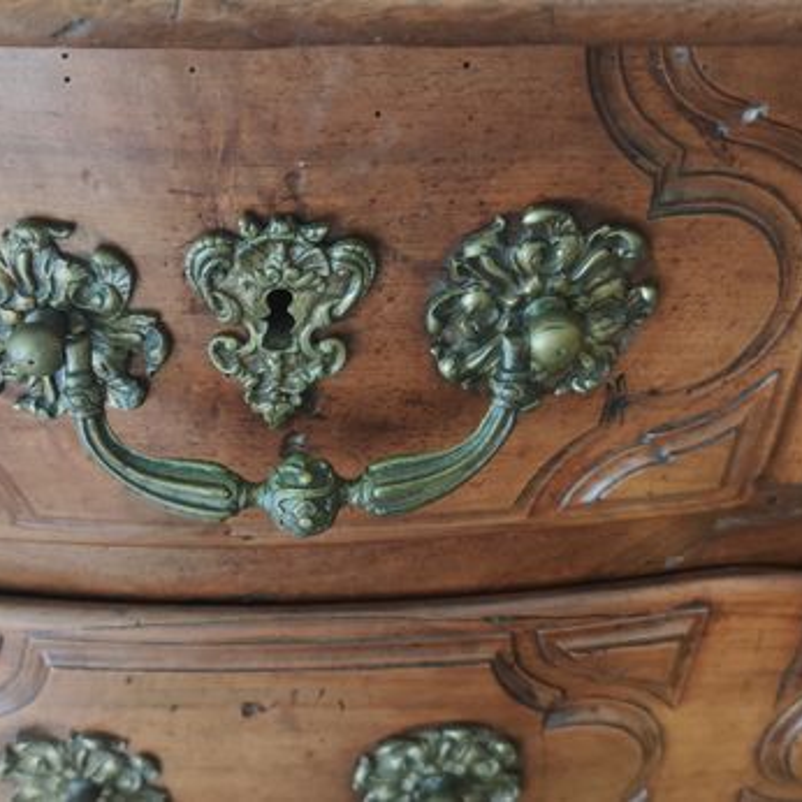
the spot at pixel <228, 654> z distance from camera	0.601 meters.
the small brass ornament at <42, 316> distance from lens	0.488 meters.
the brass keyhole escutcheon at <279, 307> camera range	0.499 meters.
Euclidean distance the ornate bronze hardware at <476, 332> to the carved decorative panel at <601, 158>	0.061 meters.
camera range to the ornate bronze hardware at <476, 332>	0.504 meters.
depth of the carved decorative panel at <601, 158>	0.477 meters.
